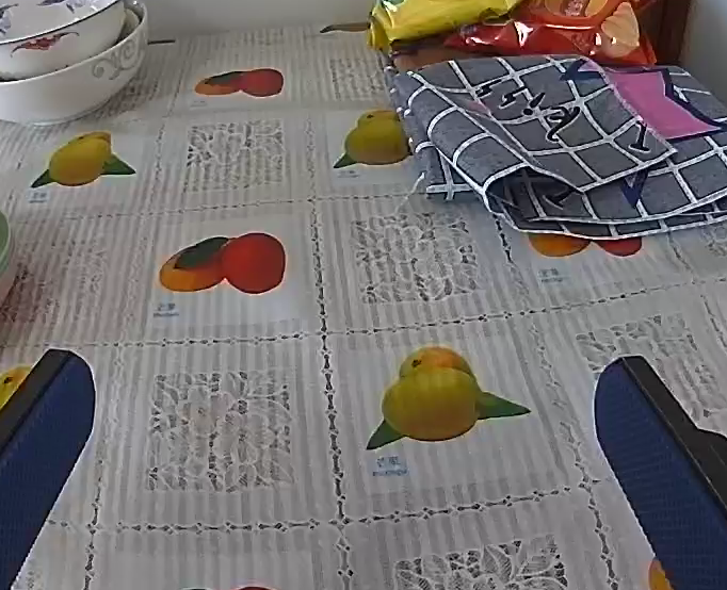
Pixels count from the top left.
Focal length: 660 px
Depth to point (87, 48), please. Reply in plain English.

Point (87, 48) sits about 19.9 in away.

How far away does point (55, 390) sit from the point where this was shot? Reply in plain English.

Its depth is about 4.0 in.

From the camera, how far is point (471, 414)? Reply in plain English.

Estimated at 13.8 in.

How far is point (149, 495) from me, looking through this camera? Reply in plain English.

Maybe 12.4 in.

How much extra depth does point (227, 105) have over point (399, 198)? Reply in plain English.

The gap is 3.4 in.

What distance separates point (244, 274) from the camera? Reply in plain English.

Somewhere near 16.5 in.

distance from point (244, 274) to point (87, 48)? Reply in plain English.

Approximately 10.6 in.

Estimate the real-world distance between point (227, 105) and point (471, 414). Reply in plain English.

Around 14.1 in.

